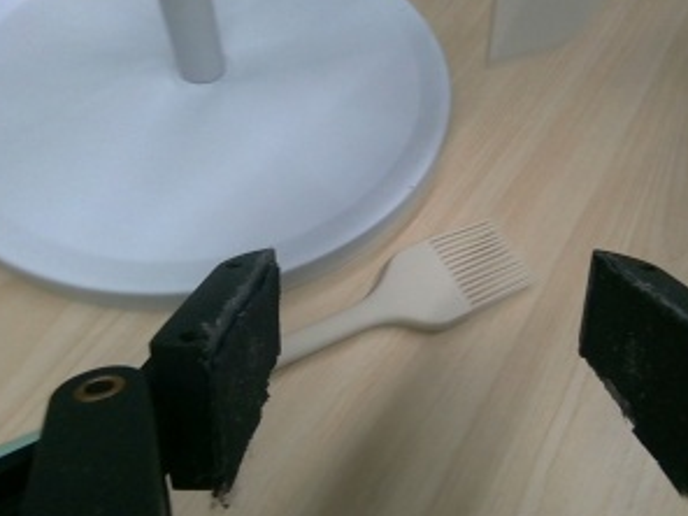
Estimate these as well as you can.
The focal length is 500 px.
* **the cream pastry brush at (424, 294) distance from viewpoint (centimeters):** 16.6
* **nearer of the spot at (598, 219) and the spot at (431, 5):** spot at (598, 219)
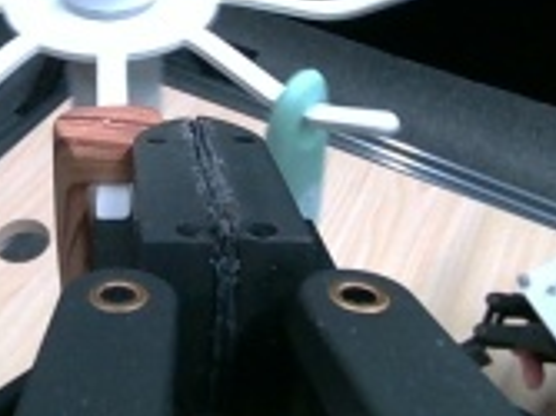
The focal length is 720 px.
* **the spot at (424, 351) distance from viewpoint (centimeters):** 6.9
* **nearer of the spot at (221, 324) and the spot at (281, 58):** spot at (221, 324)
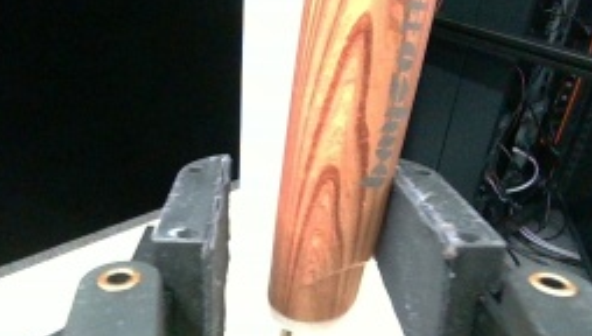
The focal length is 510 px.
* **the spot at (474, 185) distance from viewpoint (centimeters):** 146.0
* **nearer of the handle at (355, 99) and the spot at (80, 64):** handle at (355, 99)
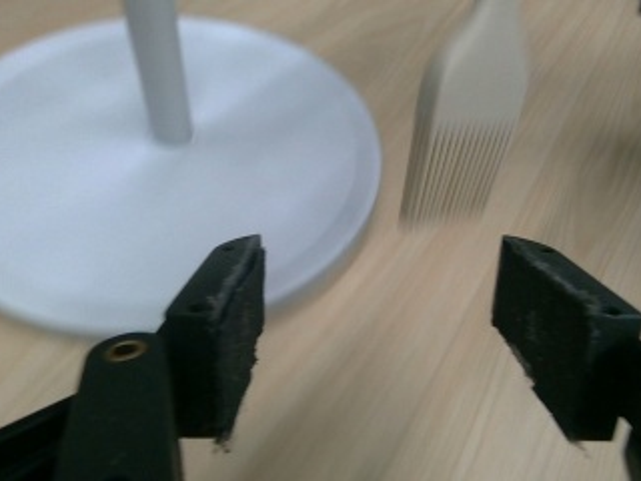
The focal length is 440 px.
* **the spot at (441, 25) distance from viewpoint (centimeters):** 34.1
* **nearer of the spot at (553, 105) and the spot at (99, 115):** spot at (99, 115)
